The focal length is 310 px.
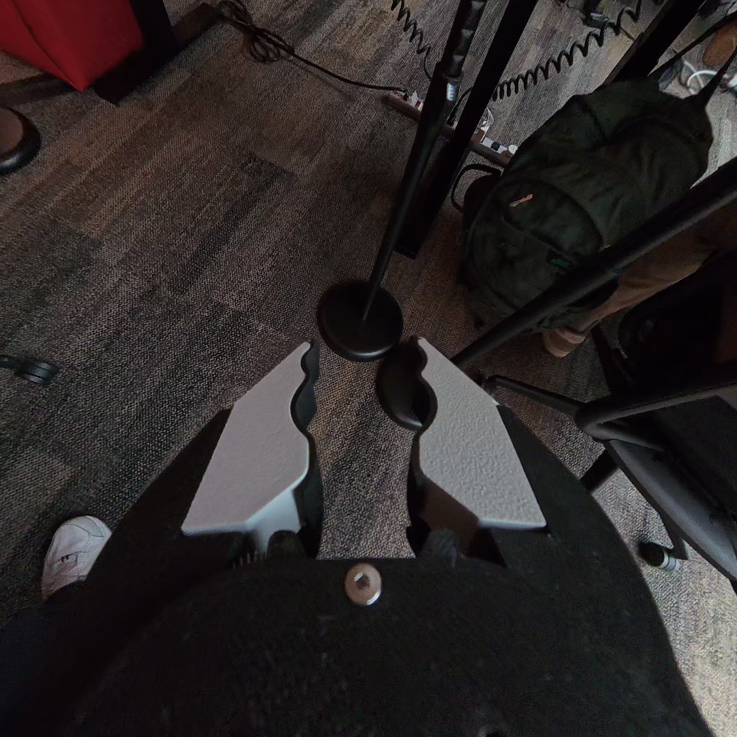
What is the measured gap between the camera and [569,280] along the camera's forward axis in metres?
0.349

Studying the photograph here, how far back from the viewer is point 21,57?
0.917 metres

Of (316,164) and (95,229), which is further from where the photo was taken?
(316,164)

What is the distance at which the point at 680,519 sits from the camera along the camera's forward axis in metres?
0.523

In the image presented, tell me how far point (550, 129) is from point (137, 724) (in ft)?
2.203

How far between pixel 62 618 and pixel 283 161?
120.3cm

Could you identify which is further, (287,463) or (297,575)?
(287,463)

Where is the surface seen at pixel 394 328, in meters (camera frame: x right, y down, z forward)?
(0.074, -0.113, 0.882)

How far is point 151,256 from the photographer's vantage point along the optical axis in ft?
2.804

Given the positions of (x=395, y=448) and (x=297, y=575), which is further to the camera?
(x=395, y=448)

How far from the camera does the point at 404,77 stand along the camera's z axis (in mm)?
1227

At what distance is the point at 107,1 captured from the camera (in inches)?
34.76

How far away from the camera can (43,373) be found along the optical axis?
0.698 metres

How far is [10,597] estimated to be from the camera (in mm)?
610

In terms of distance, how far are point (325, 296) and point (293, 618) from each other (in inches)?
34.30

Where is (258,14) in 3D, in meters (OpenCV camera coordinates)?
(-0.422, -1.361, 1.190)

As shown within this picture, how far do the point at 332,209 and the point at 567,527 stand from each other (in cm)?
109.3
